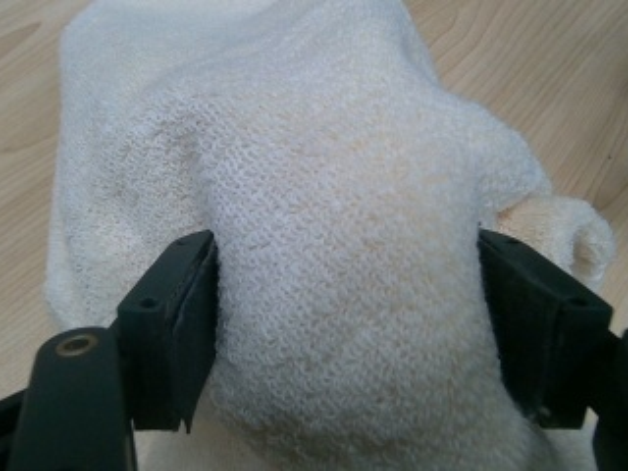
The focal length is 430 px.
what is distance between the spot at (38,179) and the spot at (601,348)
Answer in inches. Best guess: 8.3 in.
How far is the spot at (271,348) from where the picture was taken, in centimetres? 8.1 cm from the camera.
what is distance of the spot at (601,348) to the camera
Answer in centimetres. The depth is 7.0 cm.
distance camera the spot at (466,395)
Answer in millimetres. 79 mm or so.
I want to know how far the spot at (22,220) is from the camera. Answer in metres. Depth: 0.179 m.
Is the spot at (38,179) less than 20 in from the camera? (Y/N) Y
